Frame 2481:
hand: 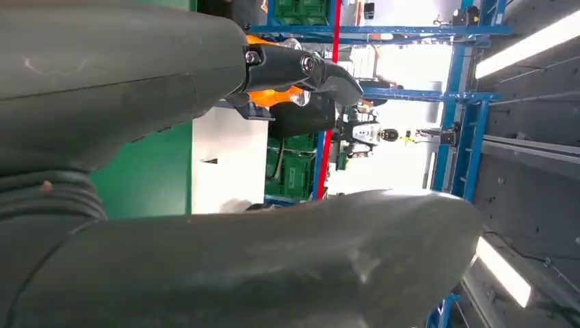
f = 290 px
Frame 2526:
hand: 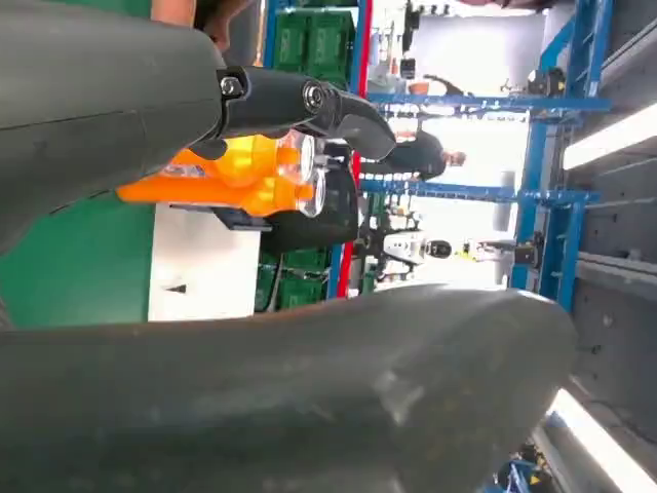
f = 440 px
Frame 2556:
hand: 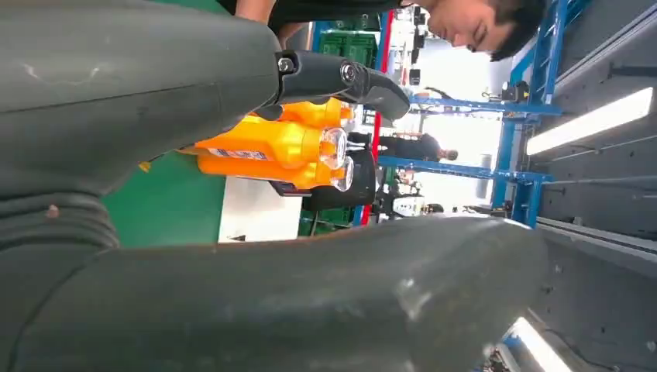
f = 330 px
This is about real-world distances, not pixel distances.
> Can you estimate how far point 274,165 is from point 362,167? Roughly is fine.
About 4 feet
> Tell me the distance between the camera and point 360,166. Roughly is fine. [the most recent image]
About 5 feet
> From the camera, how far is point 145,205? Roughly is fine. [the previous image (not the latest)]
About 2 feet
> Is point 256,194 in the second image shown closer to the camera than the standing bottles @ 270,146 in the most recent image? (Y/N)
N
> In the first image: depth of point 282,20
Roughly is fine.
About 9 feet
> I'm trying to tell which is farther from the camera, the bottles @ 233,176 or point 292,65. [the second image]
Point 292,65
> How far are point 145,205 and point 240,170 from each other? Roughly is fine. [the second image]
About 1 foot
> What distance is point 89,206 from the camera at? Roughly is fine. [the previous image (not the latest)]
About 2 feet
